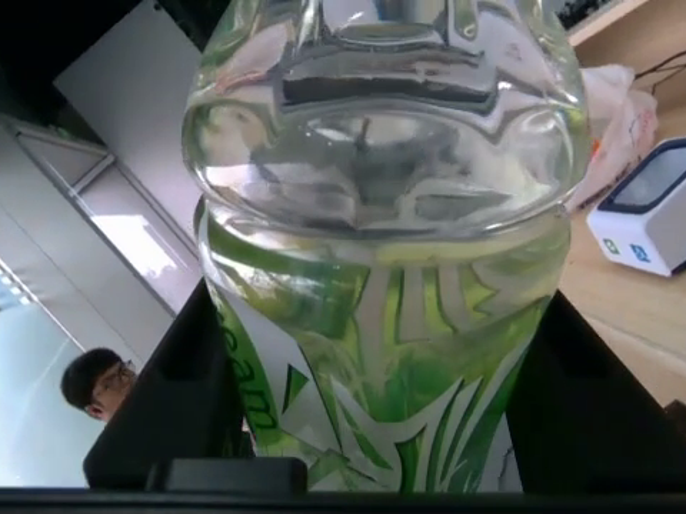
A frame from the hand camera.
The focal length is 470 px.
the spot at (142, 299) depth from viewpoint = 272.0 cm.
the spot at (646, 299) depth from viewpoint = 37.0 cm.
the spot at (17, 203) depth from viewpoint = 264.2 cm.
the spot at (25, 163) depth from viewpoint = 263.6 cm.
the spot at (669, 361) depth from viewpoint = 30.7 cm.
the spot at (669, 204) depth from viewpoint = 37.6 cm.
